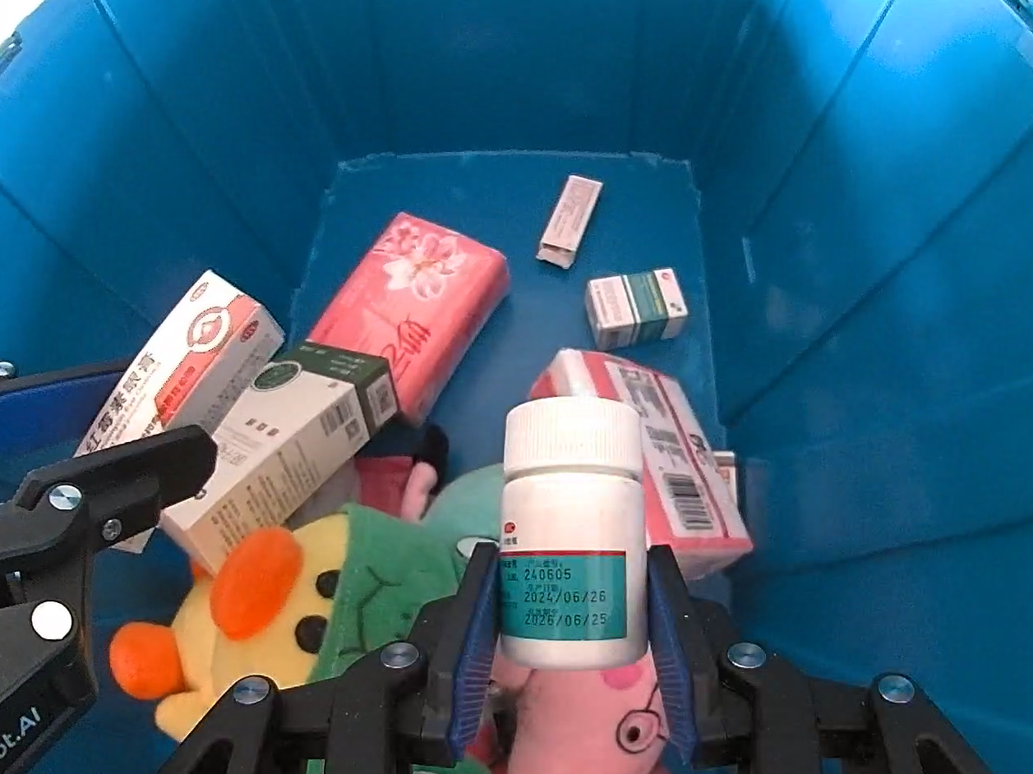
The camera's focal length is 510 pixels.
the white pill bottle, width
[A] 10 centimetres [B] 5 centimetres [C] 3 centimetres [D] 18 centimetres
[C]
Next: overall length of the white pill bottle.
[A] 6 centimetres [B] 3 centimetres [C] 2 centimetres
[A]
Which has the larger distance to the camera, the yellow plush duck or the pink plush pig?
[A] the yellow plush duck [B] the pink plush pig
[B]
